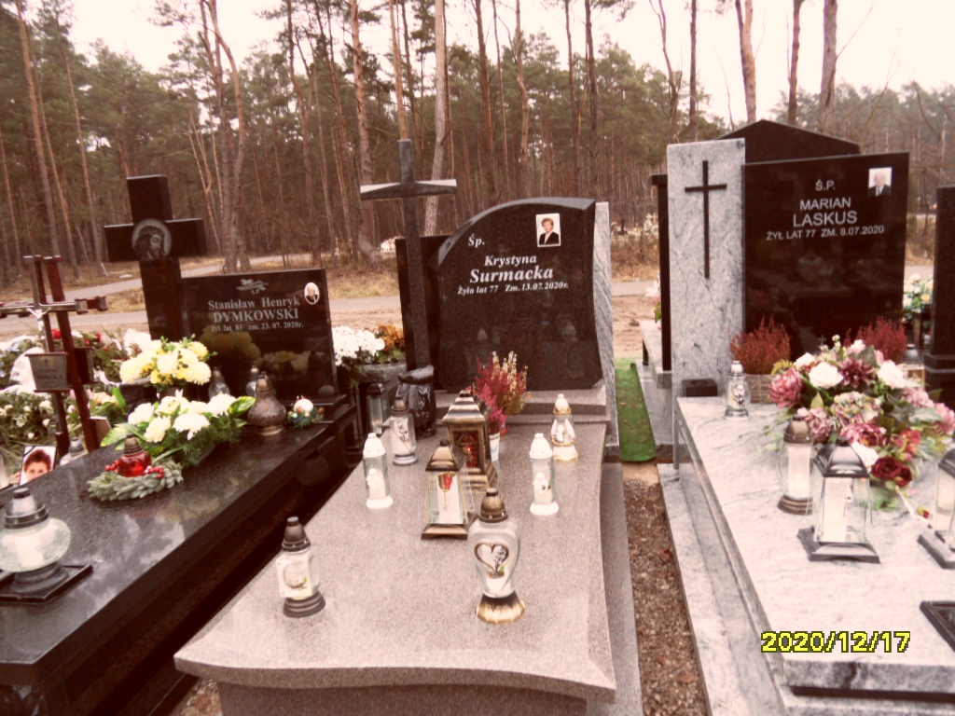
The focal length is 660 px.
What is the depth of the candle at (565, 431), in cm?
277.7
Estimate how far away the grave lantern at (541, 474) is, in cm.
219.7
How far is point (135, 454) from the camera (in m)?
2.699
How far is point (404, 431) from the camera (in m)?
2.422
